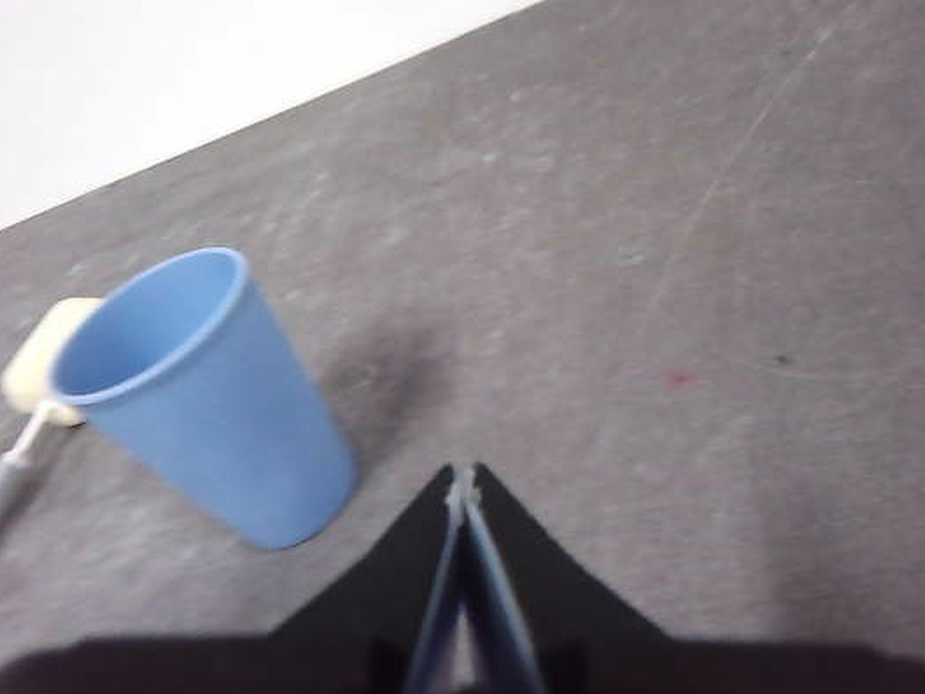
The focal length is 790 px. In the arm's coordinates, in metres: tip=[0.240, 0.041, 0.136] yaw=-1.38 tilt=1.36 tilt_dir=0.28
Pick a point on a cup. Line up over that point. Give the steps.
Cup: at (205, 391)
Where the gripper would land: below the image
Error right in the image ≈ -0.107 m
Error up in the image ≈ 0.113 m
Image right, in the arm's axes = (cos(yaw), sin(yaw)) = (cos(-1.38), sin(-1.38)) = (0.190, -0.982)
Image up, in the arm's axes = (-sin(yaw), cos(yaw)) = (0.982, 0.190)
Move = error right · image right + error up · image up = -0.107 · (0.190, -0.982) + 0.113 · (0.982, 0.190) = (0.091, 0.127) m
New position = tip + move = (0.240, 0.041) + (0.091, 0.127) = (0.331, 0.168) m
Length of the move = √(0.091² + 0.127²) = 0.156 m
Lined up before the move (within 0.02 m)? 0.156 ≥ 0.02, so no
